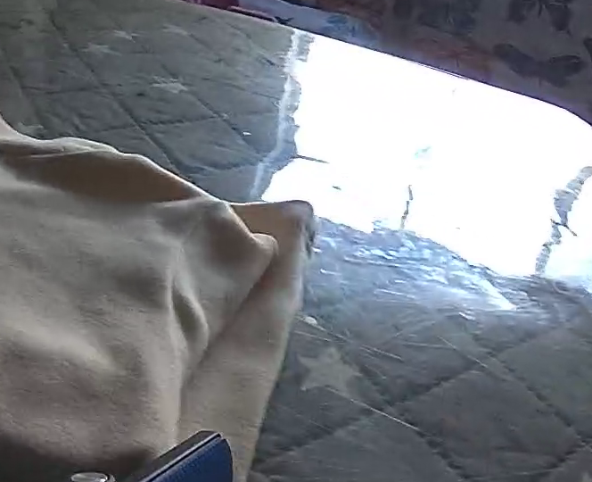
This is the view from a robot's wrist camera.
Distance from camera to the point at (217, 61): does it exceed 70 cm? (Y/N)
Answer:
N
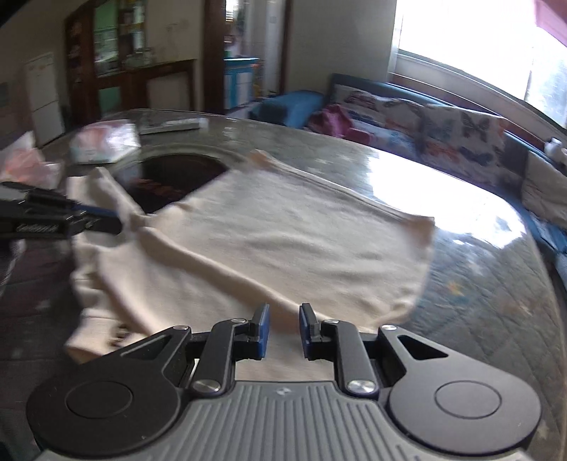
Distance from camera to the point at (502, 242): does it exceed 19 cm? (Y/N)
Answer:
Y
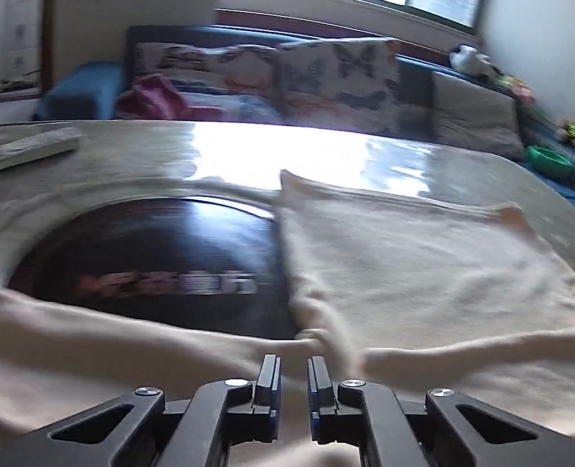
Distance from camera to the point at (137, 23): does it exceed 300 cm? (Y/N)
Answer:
N
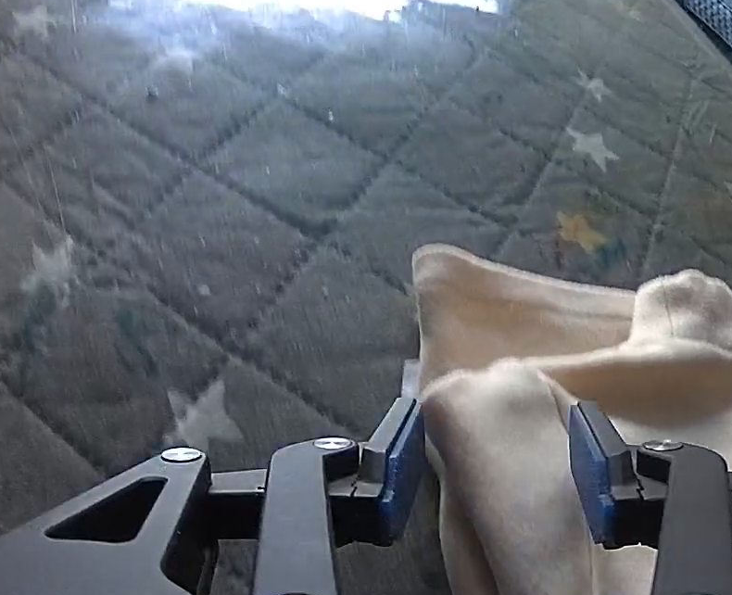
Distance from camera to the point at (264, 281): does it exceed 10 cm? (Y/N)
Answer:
Y
